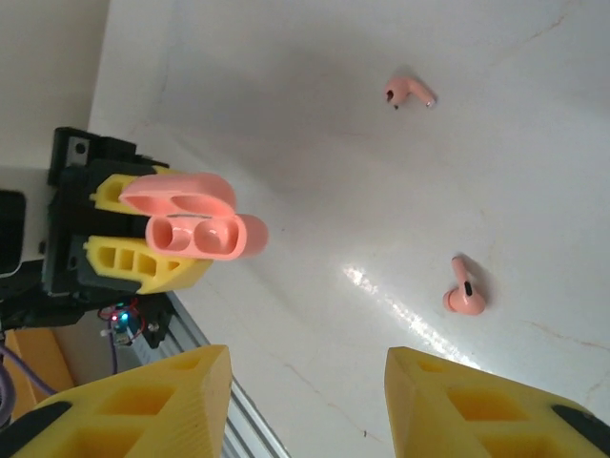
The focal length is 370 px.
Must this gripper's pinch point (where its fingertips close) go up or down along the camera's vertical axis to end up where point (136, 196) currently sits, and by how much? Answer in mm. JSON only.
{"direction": "up", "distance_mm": 48}

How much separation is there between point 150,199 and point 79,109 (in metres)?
0.579

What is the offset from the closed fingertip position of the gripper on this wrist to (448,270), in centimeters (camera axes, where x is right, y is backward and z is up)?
(8.5, -12.6, 0.9)

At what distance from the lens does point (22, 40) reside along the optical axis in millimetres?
530

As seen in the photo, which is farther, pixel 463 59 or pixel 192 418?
pixel 463 59

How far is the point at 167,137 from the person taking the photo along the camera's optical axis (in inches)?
16.80

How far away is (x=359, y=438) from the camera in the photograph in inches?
10.50

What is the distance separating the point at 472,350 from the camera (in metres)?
0.212

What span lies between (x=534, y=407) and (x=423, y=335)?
0.583 ft

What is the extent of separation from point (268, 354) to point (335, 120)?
20.5cm

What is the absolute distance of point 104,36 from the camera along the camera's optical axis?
0.533 meters

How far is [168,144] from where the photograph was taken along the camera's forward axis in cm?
42.6

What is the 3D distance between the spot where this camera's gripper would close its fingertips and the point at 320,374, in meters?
0.211

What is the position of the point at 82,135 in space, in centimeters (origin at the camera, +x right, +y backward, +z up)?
(-12.7, -21.4, 5.3)

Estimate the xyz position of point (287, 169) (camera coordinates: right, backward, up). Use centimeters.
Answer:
(-1.2, -30.3, 4.7)

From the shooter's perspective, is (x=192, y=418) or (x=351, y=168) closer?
(x=192, y=418)

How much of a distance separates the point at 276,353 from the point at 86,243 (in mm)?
185

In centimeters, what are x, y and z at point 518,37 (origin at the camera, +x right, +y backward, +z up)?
(11.1, -19.0, 9.8)

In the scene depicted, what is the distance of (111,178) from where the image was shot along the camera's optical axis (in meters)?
0.192

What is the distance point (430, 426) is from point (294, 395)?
0.881 feet

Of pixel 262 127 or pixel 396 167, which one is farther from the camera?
pixel 262 127

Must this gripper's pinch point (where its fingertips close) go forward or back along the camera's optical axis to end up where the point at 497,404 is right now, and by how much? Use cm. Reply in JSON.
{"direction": "back", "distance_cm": 2.6}

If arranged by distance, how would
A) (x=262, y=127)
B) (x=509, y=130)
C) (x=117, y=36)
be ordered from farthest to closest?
(x=117, y=36), (x=262, y=127), (x=509, y=130)

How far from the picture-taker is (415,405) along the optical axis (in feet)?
0.231

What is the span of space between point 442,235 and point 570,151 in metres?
0.075

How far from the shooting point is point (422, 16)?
22.3 cm

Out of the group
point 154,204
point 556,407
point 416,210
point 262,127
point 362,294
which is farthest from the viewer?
point 262,127
